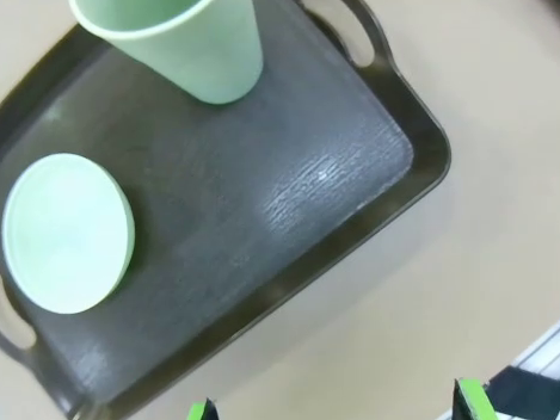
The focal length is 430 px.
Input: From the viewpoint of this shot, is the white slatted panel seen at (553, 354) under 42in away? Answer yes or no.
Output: yes
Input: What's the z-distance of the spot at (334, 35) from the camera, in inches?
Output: 13in
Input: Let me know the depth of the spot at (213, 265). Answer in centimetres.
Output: 33cm
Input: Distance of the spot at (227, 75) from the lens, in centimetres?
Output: 26cm
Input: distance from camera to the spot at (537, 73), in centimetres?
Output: 34cm
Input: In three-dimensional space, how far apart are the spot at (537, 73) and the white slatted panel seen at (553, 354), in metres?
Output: 0.34m
